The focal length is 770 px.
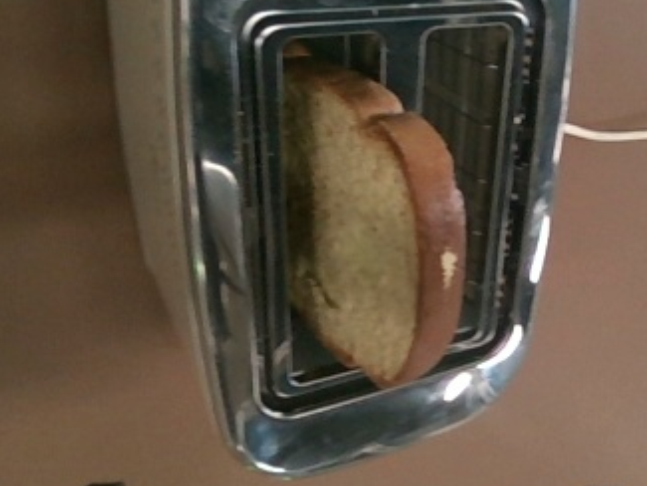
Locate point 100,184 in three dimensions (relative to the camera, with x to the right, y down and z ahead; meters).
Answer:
(-0.120, -0.032, 0.435)

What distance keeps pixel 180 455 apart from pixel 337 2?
1.244 ft

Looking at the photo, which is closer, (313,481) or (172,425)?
(172,425)

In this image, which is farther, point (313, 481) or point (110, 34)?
point (313, 481)

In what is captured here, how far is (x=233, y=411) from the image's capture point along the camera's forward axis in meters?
0.307

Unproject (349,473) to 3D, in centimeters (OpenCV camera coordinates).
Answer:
(2.1, 18.0, 60.8)

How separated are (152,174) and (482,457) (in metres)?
0.450

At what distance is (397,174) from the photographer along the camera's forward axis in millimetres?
237

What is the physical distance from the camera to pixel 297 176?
30.0 cm

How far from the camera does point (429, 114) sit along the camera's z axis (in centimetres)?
34.2

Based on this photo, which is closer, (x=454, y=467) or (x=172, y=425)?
(x=172, y=425)

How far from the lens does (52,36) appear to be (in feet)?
1.292

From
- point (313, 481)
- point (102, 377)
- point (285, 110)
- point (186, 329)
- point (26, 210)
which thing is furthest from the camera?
point (313, 481)

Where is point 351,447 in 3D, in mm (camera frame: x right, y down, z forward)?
(13, 89, 338)

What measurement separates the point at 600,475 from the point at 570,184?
1.119 ft

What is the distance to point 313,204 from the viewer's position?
0.960 feet

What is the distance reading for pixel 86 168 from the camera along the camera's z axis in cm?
42.9

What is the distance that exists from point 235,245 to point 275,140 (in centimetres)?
4.0

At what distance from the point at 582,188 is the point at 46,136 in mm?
373

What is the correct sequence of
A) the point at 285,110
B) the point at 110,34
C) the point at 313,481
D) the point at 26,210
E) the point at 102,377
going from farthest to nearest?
the point at 313,481 > the point at 102,377 > the point at 26,210 > the point at 110,34 > the point at 285,110

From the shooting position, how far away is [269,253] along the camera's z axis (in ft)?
0.921

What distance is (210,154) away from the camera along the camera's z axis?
258 mm

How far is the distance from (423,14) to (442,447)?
457 mm
